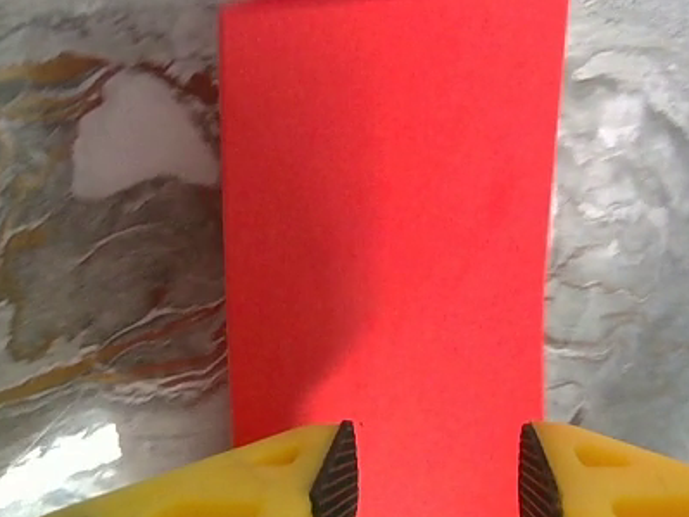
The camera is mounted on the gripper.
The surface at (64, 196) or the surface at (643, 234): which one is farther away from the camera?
the surface at (643, 234)
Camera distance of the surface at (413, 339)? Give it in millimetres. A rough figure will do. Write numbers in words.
one hundred forty-one millimetres
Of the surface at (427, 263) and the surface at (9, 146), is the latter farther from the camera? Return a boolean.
false
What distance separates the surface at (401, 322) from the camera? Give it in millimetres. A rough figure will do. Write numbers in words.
one hundred thirty-seven millimetres
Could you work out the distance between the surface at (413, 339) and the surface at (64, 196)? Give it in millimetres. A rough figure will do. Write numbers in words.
seventy-two millimetres
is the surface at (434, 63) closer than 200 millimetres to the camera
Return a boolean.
true
